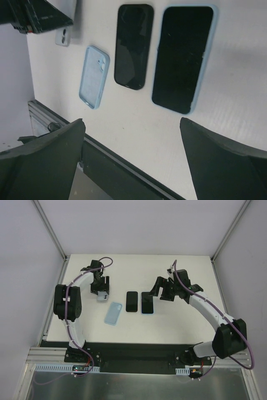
Question: how far away is the case near column 94, row 77 from the camera in this shot
Give it in mm. Return JSON.
Answer: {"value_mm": 405}

Question: Estimate the distance between the camera and the spot at pixel column 129, row 152. Give it in mm. Return JSON.
Answer: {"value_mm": 397}

Question: The spot at pixel column 80, row 110 to the case near column 94, row 77, how far, in mm? Return JSON.
Answer: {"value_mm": 137}

Question: How far into the scene is the spot at pixel column 19, row 22, counting from the camera, in mm? Return JSON.
Answer: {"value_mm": 293}

Question: Please give distance of the spot at pixel column 162, row 64 from the spot at pixel column 153, row 82. Give it in mm. Return JSON.
Answer: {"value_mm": 38}

